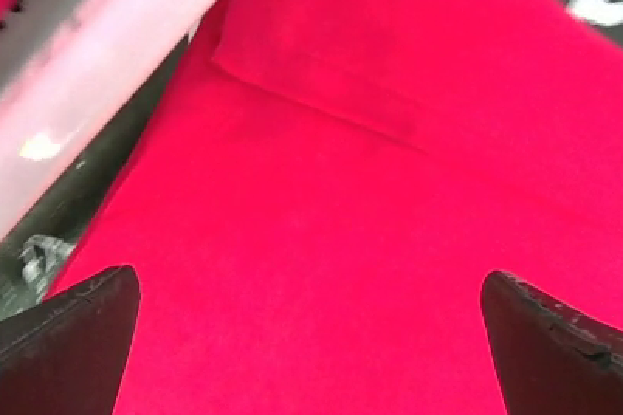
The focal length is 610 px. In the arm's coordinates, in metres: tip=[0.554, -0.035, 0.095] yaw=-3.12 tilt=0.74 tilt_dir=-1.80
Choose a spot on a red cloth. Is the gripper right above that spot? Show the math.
Red cloth: pixel (388, 127)
Where the gripper would land: (265, 229)
Error right in the picture ~ 0.047 m
Error up in the picture ~ 0.039 m
Picture right, in the arm's axes = (cos(yaw), sin(yaw)) = (cos(-3.12), sin(-3.12)) = (-1.000, -0.022)
Picture up, in the arm's axes = (-sin(yaw), cos(yaw)) = (0.022, -1.000)
Move = error right * picture right + error up * picture up = 0.047 * (-1.000, -0.022) + 0.039 * (0.022, -1.000) = (-0.046, -0.040) m
Target = tip + move = (0.554, -0.035) + (-0.046, -0.040) = (0.508, -0.075) m
Length of the move = sqrt((-0.046)**2 + (-0.040)**2) = 0.061 m
Lined up (within 0.02 m)? 0.061 >= 0.02, so no
